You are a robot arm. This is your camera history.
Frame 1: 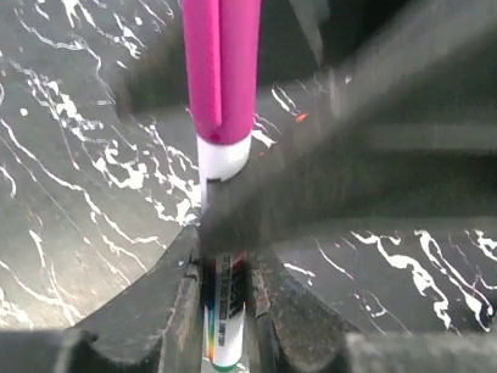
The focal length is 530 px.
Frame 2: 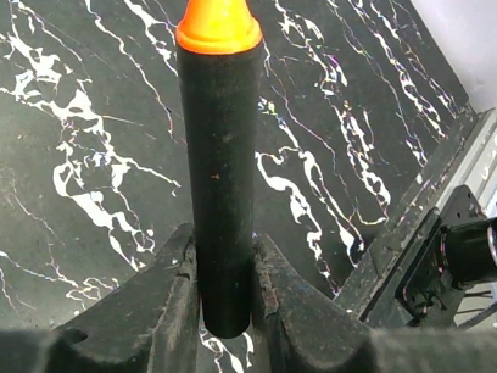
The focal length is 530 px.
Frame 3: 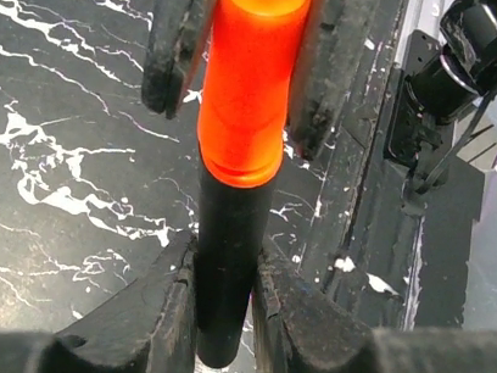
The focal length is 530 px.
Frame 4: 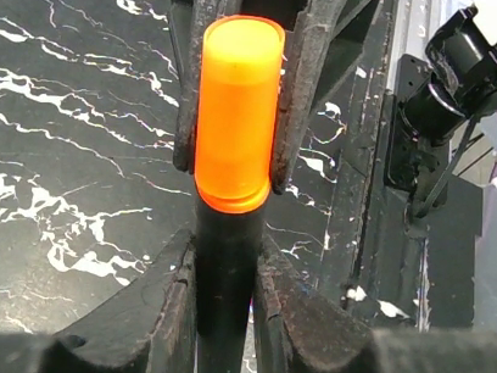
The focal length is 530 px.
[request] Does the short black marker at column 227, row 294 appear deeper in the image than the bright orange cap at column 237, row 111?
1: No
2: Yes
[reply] 2
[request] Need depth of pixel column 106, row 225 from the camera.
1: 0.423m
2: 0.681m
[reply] 1
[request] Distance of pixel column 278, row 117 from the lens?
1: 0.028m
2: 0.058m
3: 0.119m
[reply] 3
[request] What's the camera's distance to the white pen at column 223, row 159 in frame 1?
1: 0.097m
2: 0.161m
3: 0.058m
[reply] 1
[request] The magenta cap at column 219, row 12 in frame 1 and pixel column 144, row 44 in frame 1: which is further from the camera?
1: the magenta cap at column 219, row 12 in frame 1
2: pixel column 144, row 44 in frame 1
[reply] 2
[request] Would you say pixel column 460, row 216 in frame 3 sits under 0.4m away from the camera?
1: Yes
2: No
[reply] 2
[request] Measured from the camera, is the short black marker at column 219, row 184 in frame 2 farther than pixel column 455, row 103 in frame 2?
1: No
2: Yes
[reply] 1
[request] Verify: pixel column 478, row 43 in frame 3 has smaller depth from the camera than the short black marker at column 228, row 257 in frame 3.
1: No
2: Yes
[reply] 1
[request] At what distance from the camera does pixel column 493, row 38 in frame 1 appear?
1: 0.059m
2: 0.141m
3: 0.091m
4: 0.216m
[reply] 3
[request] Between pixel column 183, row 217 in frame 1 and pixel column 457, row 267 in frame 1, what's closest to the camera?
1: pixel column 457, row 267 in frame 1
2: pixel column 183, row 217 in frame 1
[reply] 2
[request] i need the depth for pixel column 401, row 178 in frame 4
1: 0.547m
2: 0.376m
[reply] 1
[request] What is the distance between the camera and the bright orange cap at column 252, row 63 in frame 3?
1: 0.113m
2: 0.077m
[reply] 2
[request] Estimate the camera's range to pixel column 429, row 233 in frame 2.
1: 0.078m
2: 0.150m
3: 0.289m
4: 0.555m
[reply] 4
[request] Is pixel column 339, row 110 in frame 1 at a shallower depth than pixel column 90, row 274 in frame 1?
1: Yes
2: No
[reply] 1
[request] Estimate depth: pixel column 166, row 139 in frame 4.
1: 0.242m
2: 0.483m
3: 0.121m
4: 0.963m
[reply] 2
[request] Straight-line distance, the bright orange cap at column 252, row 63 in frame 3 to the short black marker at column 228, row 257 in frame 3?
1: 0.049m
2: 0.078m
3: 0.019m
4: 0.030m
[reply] 1
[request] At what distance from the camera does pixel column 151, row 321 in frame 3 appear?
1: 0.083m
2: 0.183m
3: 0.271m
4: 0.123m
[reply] 1
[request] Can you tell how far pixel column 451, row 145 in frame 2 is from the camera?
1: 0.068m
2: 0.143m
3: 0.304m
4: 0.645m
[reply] 4
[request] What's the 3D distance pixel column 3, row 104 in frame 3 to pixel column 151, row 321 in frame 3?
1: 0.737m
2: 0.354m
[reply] 2
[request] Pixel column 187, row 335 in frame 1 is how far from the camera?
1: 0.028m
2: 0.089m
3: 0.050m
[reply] 2
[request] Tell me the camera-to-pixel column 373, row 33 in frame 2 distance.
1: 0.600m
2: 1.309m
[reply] 1
